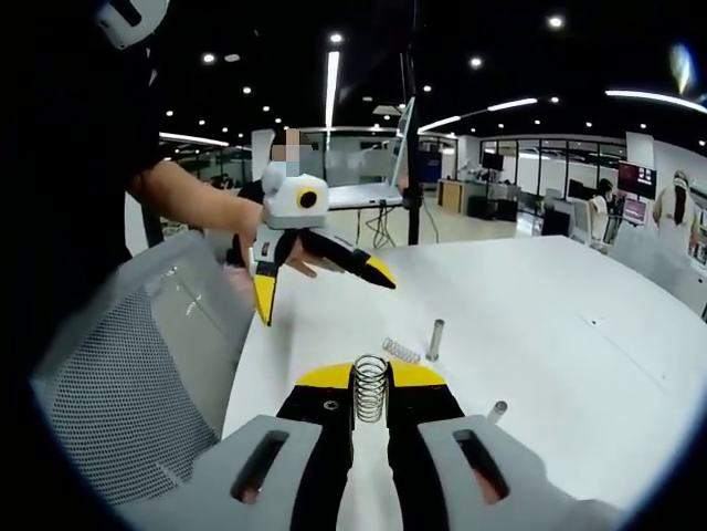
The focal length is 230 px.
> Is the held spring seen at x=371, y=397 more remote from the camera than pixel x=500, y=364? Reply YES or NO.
NO
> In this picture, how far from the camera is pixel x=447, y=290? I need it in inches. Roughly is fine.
17 inches
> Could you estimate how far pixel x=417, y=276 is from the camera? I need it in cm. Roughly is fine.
49 centimeters
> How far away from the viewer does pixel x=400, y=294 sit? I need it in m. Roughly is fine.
0.42 meters
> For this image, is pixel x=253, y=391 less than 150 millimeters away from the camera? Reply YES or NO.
NO
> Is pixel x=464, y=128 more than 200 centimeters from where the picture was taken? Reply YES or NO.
YES
